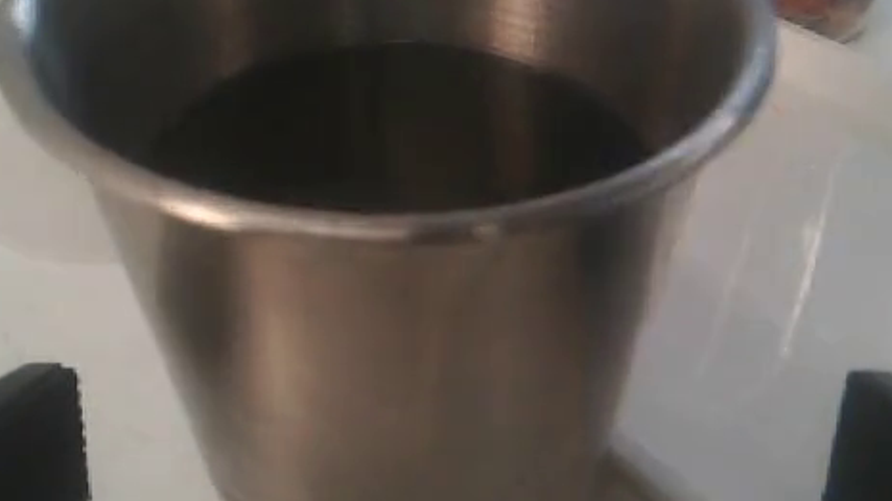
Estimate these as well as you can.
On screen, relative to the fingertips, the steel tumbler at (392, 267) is higher.
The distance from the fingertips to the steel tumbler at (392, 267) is 4.7 cm.
